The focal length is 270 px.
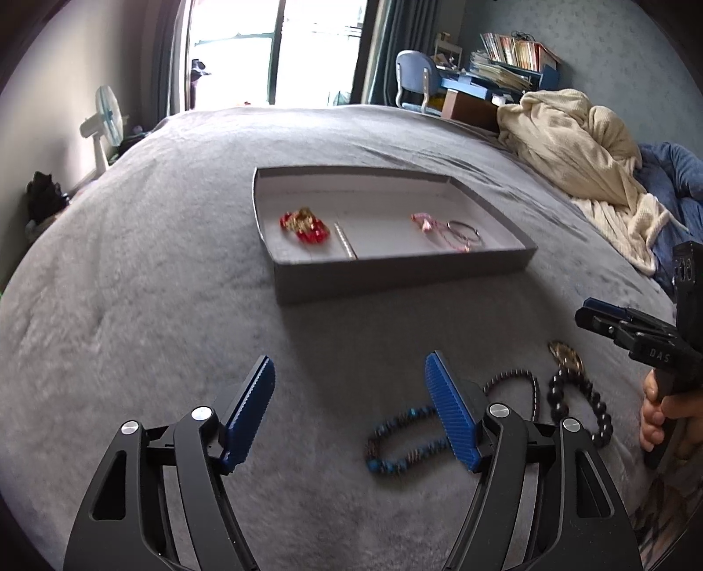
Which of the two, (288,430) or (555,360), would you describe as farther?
(555,360)

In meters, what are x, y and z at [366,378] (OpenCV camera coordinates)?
(0.009, 0.052, 0.155)

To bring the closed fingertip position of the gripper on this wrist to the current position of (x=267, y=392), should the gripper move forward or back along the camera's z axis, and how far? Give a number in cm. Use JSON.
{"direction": "back", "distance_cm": 3.1}

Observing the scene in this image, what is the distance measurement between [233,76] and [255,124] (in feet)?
7.746

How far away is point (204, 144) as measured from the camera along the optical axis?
1.455 ft

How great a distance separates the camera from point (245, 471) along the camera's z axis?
101mm

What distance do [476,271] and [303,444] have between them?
0.213 m

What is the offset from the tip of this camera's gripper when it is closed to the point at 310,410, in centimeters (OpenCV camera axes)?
(-2.2, 3.0, 0.3)

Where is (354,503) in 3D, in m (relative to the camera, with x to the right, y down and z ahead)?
(0.001, 0.099, 0.097)

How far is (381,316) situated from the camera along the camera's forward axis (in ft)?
0.634

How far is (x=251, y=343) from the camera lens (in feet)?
0.520

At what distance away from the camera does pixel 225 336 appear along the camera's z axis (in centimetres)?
15.8

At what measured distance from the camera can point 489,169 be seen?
0.643m

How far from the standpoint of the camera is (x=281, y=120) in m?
0.645

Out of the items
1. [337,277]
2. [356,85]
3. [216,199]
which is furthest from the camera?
[356,85]

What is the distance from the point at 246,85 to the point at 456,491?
3090mm

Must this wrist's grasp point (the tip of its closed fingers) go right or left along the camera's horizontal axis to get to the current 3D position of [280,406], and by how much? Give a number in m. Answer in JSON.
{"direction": "left", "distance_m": 0.038}

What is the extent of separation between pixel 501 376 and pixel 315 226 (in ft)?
0.674

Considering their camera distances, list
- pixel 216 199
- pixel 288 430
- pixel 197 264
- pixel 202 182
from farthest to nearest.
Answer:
pixel 202 182
pixel 216 199
pixel 197 264
pixel 288 430

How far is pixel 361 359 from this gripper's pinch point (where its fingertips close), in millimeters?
36

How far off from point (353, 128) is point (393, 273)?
2.107 feet

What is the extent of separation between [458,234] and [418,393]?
0.227 m

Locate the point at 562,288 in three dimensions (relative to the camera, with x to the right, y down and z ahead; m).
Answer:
(0.275, -0.003, 0.276)

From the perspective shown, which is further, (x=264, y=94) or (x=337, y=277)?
(x=264, y=94)

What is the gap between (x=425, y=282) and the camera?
223 millimetres

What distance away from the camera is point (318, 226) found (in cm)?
25.4

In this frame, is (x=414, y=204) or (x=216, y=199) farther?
(x=414, y=204)
